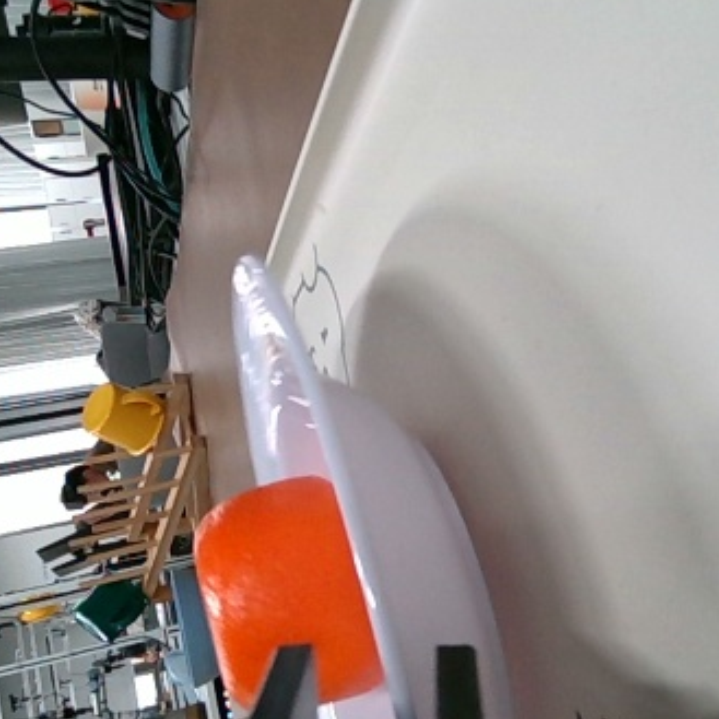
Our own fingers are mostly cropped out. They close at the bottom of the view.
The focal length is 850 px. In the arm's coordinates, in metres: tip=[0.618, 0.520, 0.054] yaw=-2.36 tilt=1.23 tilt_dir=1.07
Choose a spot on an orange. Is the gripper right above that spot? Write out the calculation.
Orange: at (276, 569)
Spot straight below the gripper: (580, 632)
Error right in the picture ≈ -0.053 m
Error up in the picture ≈ -0.004 m
Picture right, in the arm's axes = (cos(yaw), sin(yaw)) = (cos(-2.36), sin(-2.36)) = (-0.710, -0.704)
Picture up, in the arm's axes = (-sin(yaw), cos(yaw)) = (0.704, -0.710)
Move = error right × picture right + error up × picture up = -0.053 × (-0.710, -0.704) + (-0.004) × (0.704, -0.710) = (0.035, 0.040) m
Goal = tip + move = (0.618, 0.520) + (0.035, 0.040) = (0.653, 0.560) m
Distance to move = √(0.035² + 0.040²) = 0.053 m
Lined up (within 0.02 m)? 0.053 ≥ 0.02, so no
